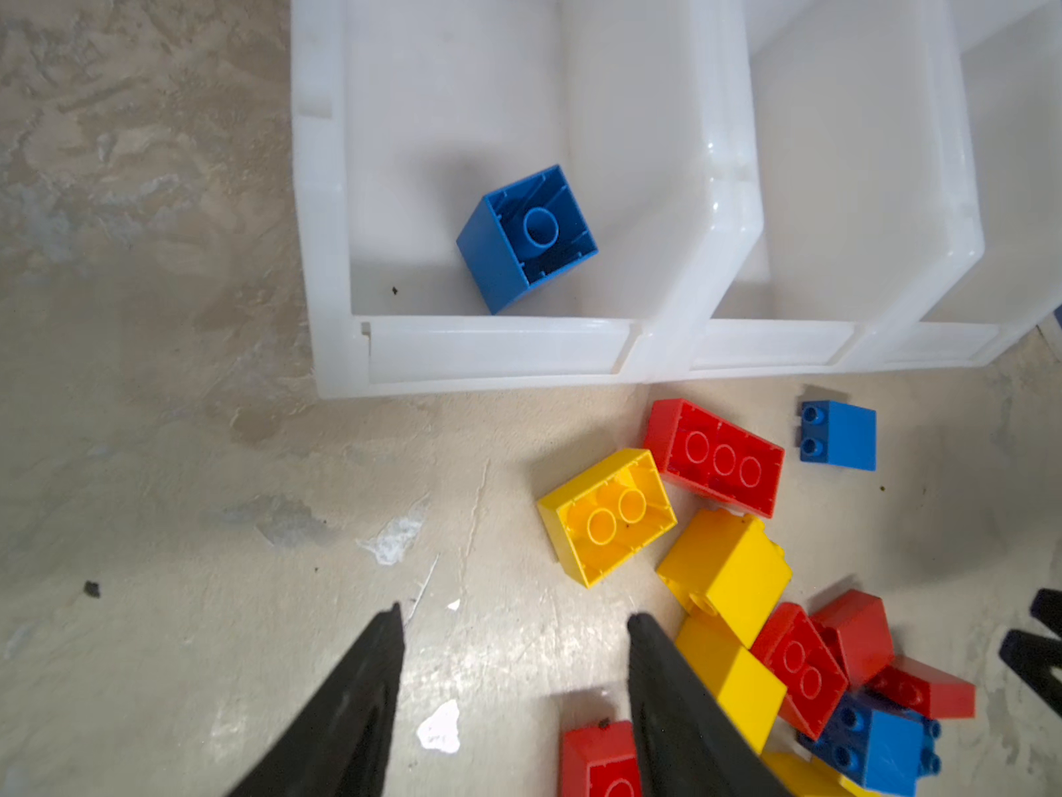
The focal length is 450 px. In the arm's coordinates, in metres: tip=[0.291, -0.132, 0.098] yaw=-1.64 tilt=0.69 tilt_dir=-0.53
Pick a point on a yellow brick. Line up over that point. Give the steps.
Yellow brick: pixel (607, 513)
Where the gripper would land: (436, 558)
Gap right in the picture: about 0.063 m
Gap up in the picture: about 0.015 m
Picture right, in the arm's axes = (cos(yaw), sin(yaw)) = (cos(-1.64), sin(-1.64)) = (-0.069, -0.998)
Picture up, in the arm's axes = (-sin(yaw), cos(yaw)) = (0.998, -0.069)
Move = gap right * picture right + gap up * picture up = 0.063 * (-0.069, -0.998) + 0.015 * (0.998, -0.069) = (0.011, -0.064) m
Goal = tip + move = (0.291, -0.132) + (0.011, -0.064) = (0.302, -0.196) m
Distance to move = sqrt(0.011^2 + (-0.064)^2) = 0.065 m
Already lined up (within 0.02 m)? 0.065 >= 0.02, so no
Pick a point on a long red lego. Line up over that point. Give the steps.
Long red lego: pixel (709, 455)
Where the gripper would land: (436, 558)
Gap right in the picture: about 0.116 m
Gap up in the picture: about 0.036 m
Picture right, in the arm's axes = (cos(yaw), sin(yaw)) = (cos(-1.64), sin(-1.64)) = (-0.069, -0.998)
Picture up, in the arm's axes = (-sin(yaw), cos(yaw)) = (0.998, -0.069)
Move = gap right * picture right + gap up * picture up = 0.116 * (-0.069, -0.998) + 0.036 * (0.998, -0.069) = (0.028, -0.118) m
Goal = tip + move = (0.291, -0.132) + (0.028, -0.118) = (0.319, -0.250) m
Distance to move = sqrt(0.028^2 + (-0.118)^2) = 0.121 m
Already lined up (within 0.02 m)? 0.121 >= 0.02, so no
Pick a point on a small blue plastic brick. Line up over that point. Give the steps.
Small blue plastic brick: pixel (523, 239)
Where the gripper would land: (436, 558)
Gap right in the picture: about 0.018 m
Gap up in the picture: about 0.104 m
Picture right, in the arm's axes = (cos(yaw), sin(yaw)) = (cos(-1.64), sin(-1.64)) = (-0.069, -0.998)
Picture up, in the arm's axes = (-sin(yaw), cos(yaw)) = (0.998, -0.069)
Move = gap right * picture right + gap up * picture up = 0.018 * (-0.069, -0.998) + 0.104 * (0.998, -0.069) = (0.103, -0.025) m
Goal = tip + move = (0.291, -0.132) + (0.103, -0.025) = (0.394, -0.157) m
Distance to move = sqrt(0.103^2 + (-0.025)^2) = 0.106 m
Already lined up (within 0.02 m)? 0.106 >= 0.02, so no
